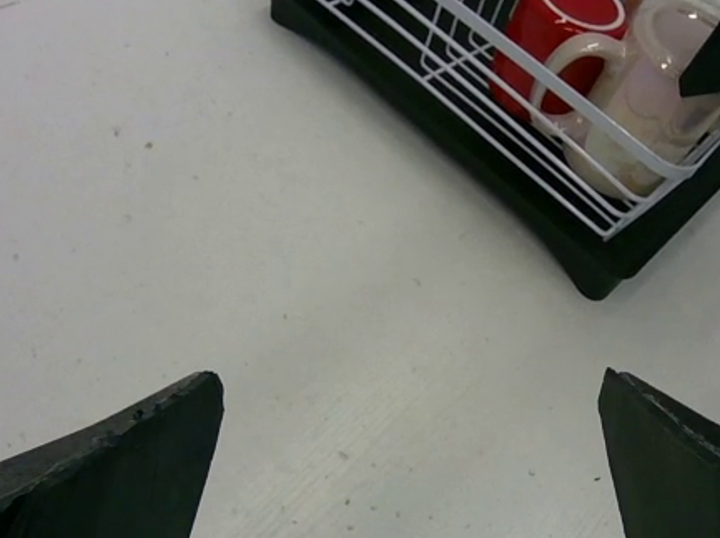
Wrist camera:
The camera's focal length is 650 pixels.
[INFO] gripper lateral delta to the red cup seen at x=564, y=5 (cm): 10.1 to the right
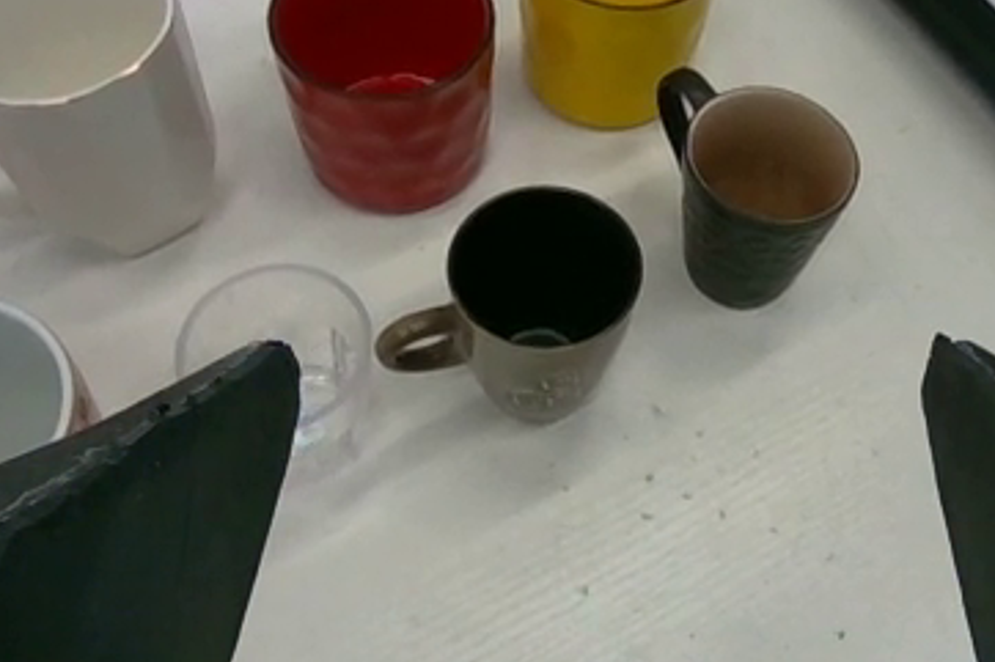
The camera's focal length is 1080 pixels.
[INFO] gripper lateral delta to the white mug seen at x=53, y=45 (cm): 21.8 to the left
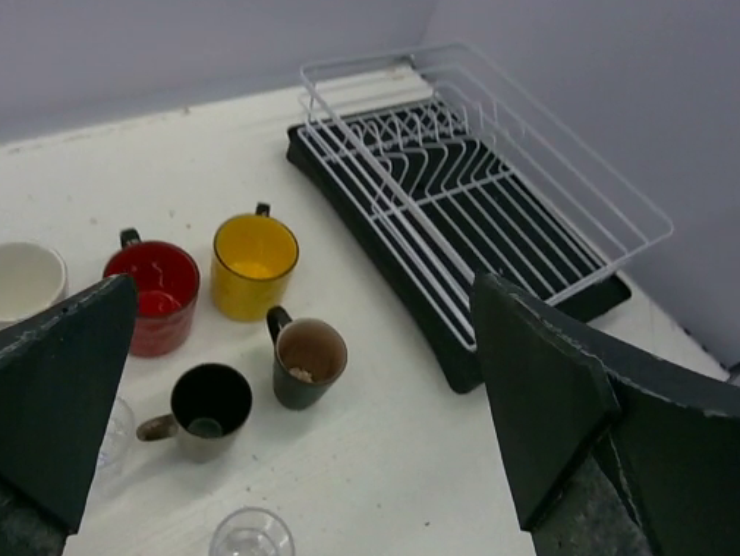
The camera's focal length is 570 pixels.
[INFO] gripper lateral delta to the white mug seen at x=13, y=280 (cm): 26.7 to the left
